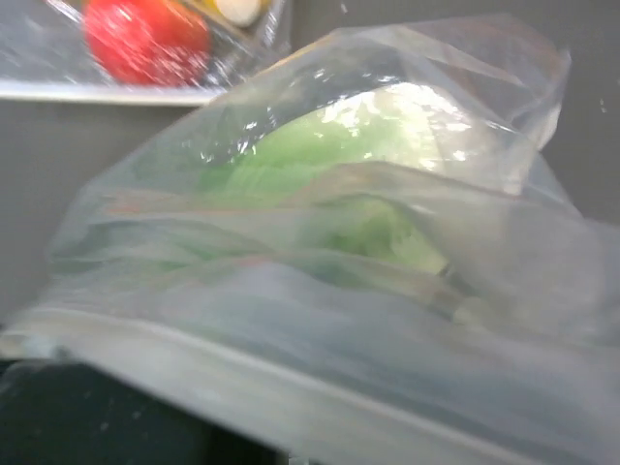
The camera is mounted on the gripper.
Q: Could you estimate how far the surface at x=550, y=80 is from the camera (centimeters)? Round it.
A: Roughly 23 cm from the viewpoint.
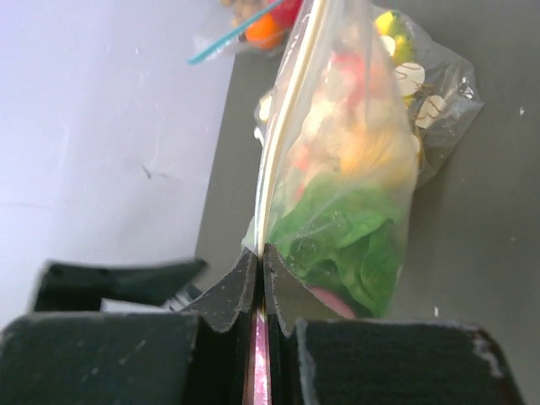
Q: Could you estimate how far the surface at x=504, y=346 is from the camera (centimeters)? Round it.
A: Roughly 25 cm from the viewpoint.
